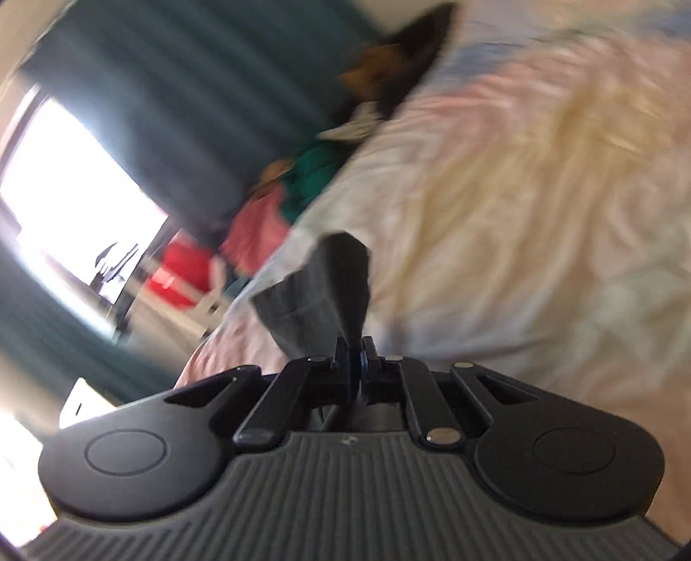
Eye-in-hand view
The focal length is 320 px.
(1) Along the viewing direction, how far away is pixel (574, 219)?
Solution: Approximately 23 centimetres.
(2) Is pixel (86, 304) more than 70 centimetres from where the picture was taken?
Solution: Yes
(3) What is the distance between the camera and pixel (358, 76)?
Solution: 141 centimetres or so.
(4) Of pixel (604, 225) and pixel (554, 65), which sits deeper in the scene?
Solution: Pixel (554, 65) is the farther one.
